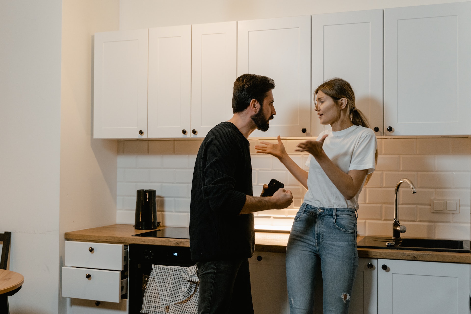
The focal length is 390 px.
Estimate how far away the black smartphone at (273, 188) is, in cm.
208.0
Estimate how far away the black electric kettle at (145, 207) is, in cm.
286.9
